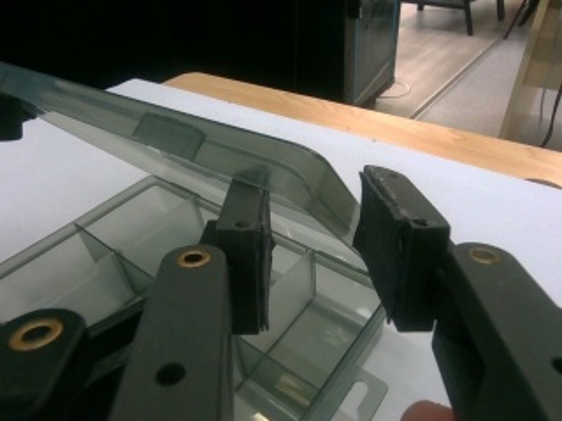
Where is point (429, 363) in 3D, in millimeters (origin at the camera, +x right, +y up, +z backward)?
(79, -81, -199)

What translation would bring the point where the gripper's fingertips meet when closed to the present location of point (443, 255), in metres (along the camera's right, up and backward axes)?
(0.022, -0.003, 0.035)

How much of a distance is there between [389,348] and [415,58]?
2.814m

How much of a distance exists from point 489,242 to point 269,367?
0.599 feet

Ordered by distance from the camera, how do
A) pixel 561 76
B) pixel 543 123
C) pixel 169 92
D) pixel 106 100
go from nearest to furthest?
pixel 106 100, pixel 169 92, pixel 561 76, pixel 543 123

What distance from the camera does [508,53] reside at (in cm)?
257.4

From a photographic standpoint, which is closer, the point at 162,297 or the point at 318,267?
the point at 162,297

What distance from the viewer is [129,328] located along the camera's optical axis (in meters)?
0.065

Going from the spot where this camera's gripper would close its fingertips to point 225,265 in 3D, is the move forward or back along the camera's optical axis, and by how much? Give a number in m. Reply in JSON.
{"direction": "back", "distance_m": 0.042}

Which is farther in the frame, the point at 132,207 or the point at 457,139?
the point at 457,139

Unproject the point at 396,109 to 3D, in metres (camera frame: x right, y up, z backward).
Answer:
(0.622, 0.545, -2.042)

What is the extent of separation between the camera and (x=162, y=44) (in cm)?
102.3

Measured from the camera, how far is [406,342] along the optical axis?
211 millimetres

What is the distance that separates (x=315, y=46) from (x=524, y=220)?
54.34 inches

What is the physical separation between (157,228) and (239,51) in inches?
45.34

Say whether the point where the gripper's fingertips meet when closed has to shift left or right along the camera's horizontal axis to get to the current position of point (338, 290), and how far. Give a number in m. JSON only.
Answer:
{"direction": "right", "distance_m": 0.023}

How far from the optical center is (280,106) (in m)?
0.511

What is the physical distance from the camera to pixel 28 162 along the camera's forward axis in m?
0.408

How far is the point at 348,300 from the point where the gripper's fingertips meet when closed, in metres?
0.128

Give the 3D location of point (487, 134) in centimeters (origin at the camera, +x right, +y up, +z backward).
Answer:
(96.9, 35.8, -176.1)

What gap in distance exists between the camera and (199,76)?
0.627 meters

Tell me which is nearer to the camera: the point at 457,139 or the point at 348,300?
the point at 348,300

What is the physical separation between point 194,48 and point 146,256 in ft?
3.361

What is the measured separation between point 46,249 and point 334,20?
4.765ft

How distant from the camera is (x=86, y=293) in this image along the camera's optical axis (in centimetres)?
21.9

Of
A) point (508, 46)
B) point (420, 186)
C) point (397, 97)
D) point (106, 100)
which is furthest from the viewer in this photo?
point (508, 46)

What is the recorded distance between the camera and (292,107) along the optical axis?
506 mm
